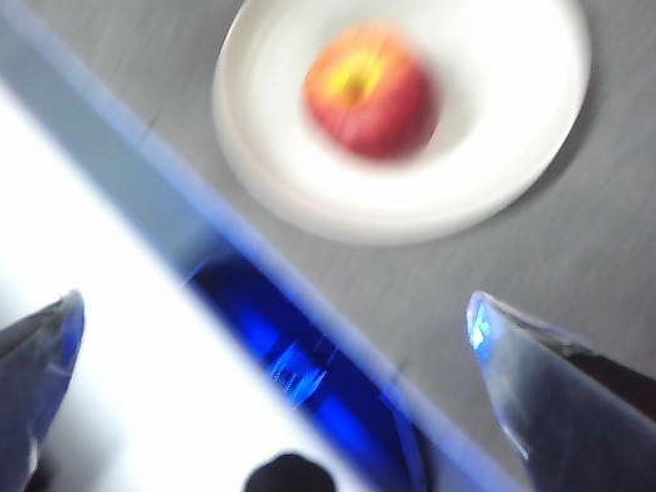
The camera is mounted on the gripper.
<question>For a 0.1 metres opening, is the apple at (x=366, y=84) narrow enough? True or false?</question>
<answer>true</answer>
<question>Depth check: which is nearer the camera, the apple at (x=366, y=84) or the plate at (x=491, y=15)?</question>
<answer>the apple</answer>
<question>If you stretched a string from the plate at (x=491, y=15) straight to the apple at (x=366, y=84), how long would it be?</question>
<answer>11.1 centimetres</answer>
